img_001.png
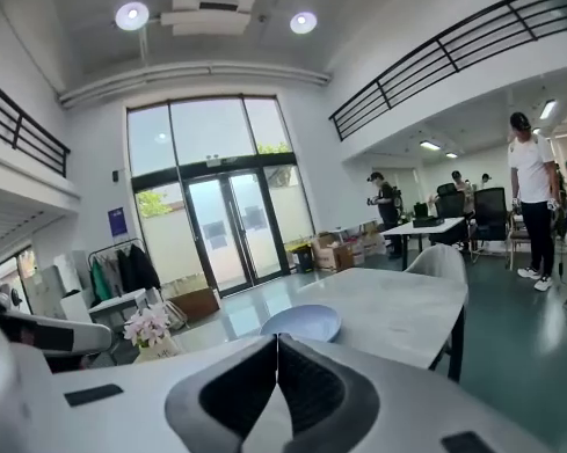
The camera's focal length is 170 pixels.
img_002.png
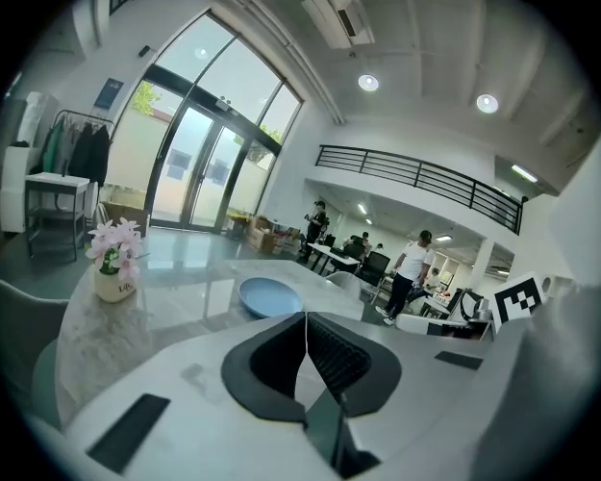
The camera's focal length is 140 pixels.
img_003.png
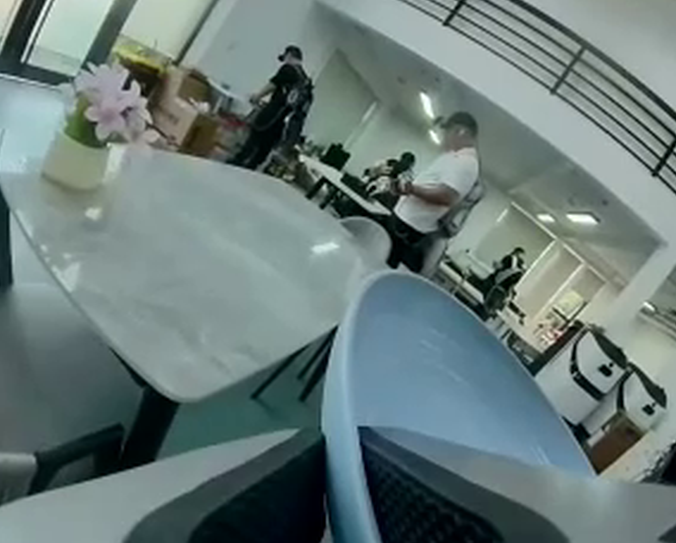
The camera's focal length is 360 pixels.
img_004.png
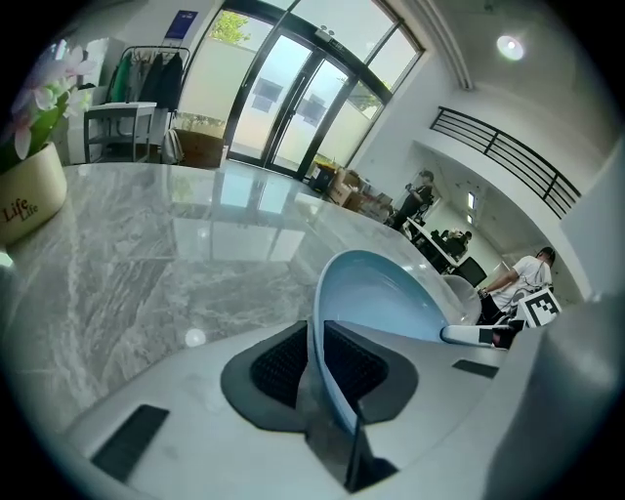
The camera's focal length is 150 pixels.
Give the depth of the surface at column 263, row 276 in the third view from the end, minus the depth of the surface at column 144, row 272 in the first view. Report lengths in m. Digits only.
-1.36
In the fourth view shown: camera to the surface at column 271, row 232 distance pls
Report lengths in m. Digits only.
0.19
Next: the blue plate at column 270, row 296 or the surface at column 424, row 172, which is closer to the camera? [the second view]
blue plate at column 270, row 296
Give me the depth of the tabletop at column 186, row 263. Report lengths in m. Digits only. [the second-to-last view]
0.56
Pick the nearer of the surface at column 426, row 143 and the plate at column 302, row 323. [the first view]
plate at column 302, row 323
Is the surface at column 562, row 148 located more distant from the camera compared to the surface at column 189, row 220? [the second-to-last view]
yes
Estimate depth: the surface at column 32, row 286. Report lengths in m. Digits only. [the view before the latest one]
0.61
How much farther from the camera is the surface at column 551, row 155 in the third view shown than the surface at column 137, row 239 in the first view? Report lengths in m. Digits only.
1.69
